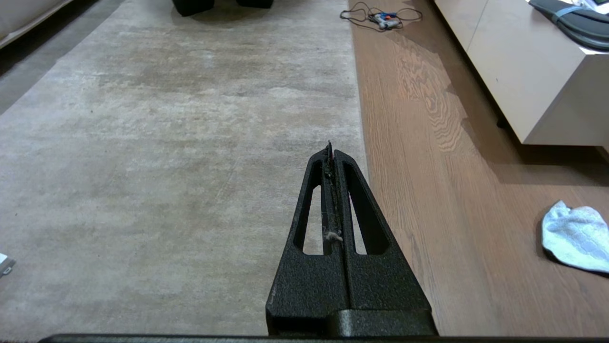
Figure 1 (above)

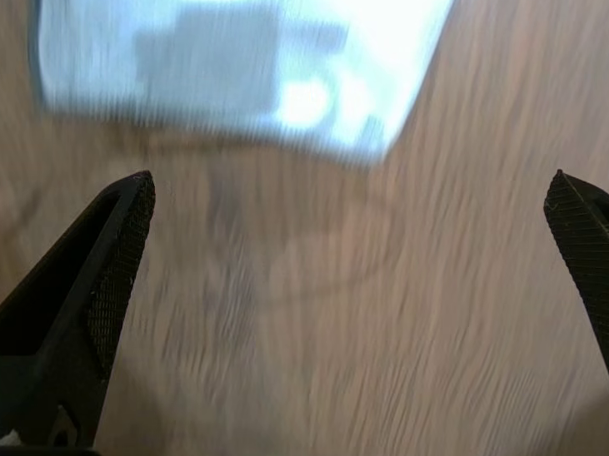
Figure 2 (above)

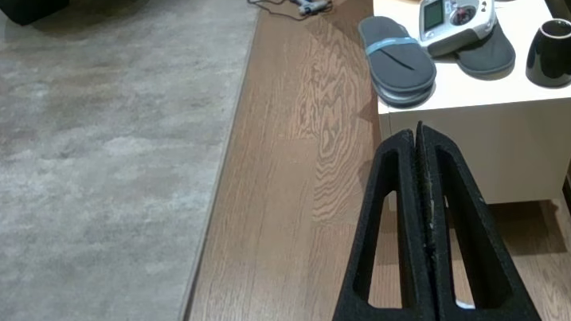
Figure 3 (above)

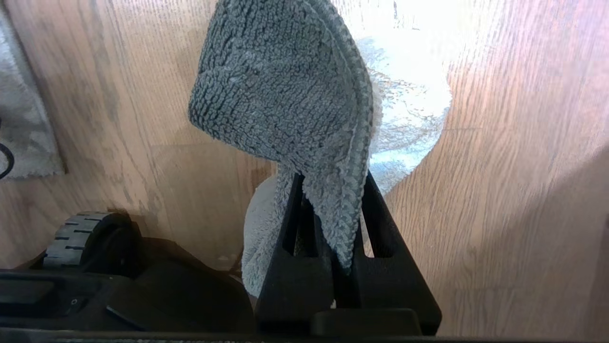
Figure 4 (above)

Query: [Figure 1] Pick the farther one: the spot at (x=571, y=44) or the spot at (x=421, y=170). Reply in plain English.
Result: Of the spot at (x=571, y=44) and the spot at (x=421, y=170), the more remote from the camera is the spot at (x=421, y=170).
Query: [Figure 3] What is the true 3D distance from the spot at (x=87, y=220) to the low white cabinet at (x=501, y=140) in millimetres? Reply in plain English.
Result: The vector from the spot at (x=87, y=220) to the low white cabinet at (x=501, y=140) has a length of 1069 mm.
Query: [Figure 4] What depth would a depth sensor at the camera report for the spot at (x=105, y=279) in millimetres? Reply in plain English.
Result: From the lens, the spot at (x=105, y=279) is about 365 mm away.
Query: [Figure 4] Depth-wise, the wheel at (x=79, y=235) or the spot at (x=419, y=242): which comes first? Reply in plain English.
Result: Between the wheel at (x=79, y=235) and the spot at (x=419, y=242), the one closer to the camera is the wheel at (x=79, y=235).
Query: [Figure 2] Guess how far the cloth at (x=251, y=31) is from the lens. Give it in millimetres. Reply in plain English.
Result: The cloth at (x=251, y=31) has a depth from the camera of 251 mm.
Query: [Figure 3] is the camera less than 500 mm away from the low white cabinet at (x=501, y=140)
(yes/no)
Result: no
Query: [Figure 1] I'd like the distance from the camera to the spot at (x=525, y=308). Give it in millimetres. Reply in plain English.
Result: Seen from the camera, the spot at (x=525, y=308) lies at a depth of 734 mm.
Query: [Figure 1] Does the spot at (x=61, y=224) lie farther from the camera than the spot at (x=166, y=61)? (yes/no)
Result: no
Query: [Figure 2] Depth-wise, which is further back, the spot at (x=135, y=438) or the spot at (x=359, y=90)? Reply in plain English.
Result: Comparing the spot at (x=135, y=438) with the spot at (x=359, y=90), the object at greater depth is the spot at (x=135, y=438).
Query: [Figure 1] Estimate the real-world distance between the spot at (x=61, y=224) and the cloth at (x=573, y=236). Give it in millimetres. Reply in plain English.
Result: A string stretched from the spot at (x=61, y=224) to the cloth at (x=573, y=236) would measure 1431 mm.
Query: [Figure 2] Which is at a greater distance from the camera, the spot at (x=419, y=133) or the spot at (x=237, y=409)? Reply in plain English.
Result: Between the spot at (x=419, y=133) and the spot at (x=237, y=409), the more distant from the lens is the spot at (x=237, y=409).
